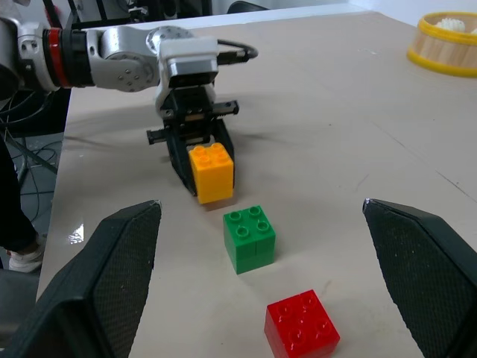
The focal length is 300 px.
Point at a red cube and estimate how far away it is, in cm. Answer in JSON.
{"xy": [302, 327], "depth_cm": 16.3}
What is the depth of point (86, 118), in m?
0.389
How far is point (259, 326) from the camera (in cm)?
19.4
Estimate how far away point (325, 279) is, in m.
0.215
